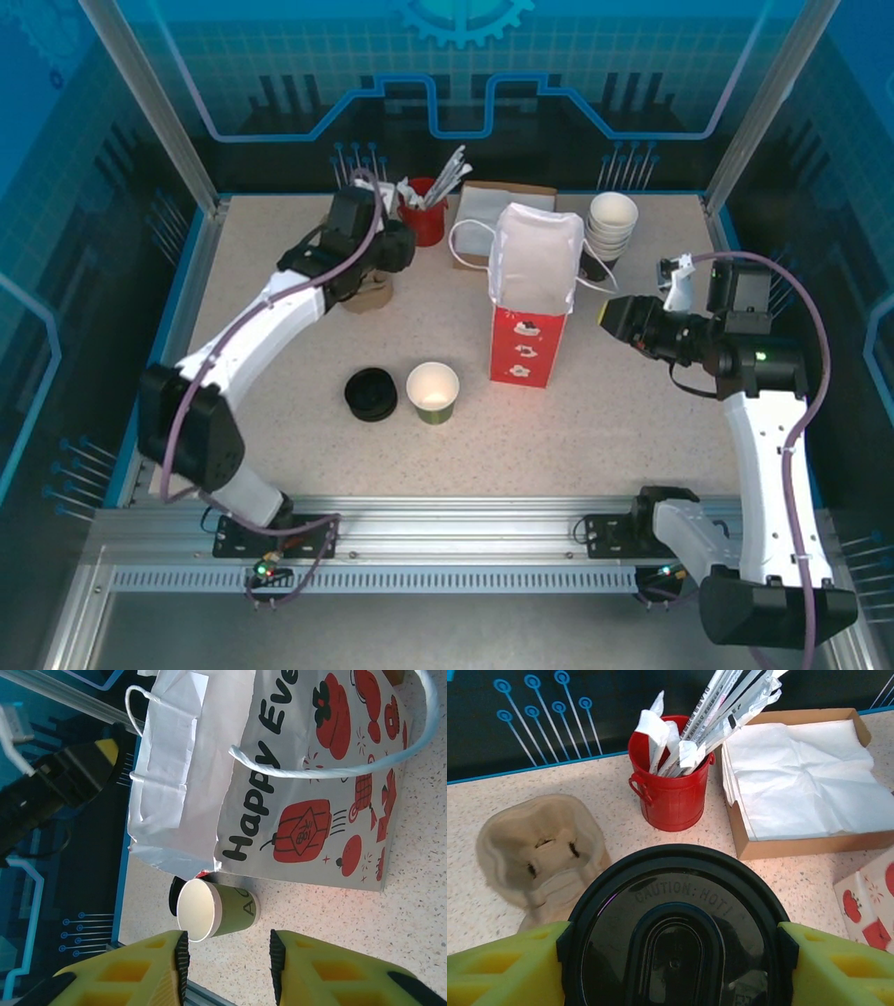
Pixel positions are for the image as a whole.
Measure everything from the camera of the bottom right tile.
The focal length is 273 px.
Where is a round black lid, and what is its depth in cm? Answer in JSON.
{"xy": [674, 915], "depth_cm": 9.3}
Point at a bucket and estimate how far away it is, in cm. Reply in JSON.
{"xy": [670, 792], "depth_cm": 29.6}
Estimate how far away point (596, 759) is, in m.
0.452
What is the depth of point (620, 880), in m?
0.099
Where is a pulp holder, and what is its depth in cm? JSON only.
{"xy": [538, 848], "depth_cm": 29.8}
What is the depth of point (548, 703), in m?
0.368
